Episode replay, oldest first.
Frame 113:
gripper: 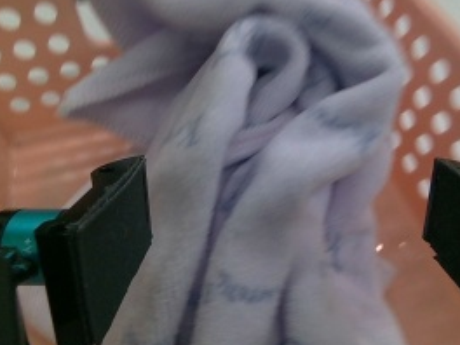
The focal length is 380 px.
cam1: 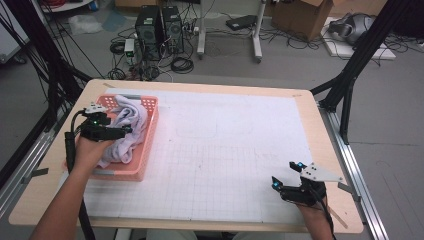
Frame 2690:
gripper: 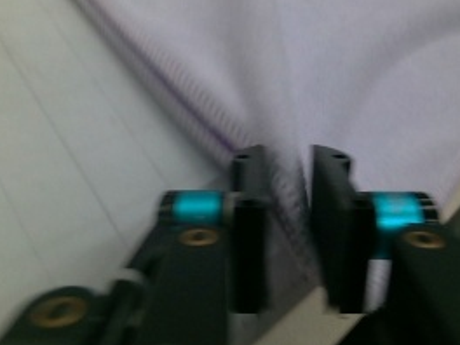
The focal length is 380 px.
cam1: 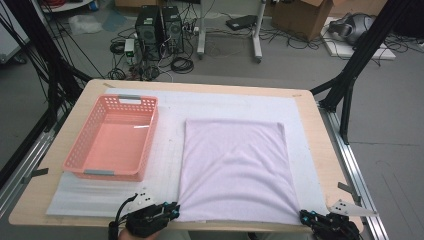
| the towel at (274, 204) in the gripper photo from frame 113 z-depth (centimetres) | 11.5 |
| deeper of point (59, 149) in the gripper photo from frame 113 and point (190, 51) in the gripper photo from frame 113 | point (59, 149) in the gripper photo from frame 113 |
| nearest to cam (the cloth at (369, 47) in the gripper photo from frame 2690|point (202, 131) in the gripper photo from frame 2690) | point (202, 131) in the gripper photo from frame 2690 |
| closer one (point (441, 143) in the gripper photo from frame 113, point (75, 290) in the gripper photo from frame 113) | point (75, 290) in the gripper photo from frame 113 |
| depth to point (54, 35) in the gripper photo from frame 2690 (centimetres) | 14.4 |
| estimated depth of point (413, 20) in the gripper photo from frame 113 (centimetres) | 17.3 |
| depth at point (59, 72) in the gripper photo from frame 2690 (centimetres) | 13.5 |
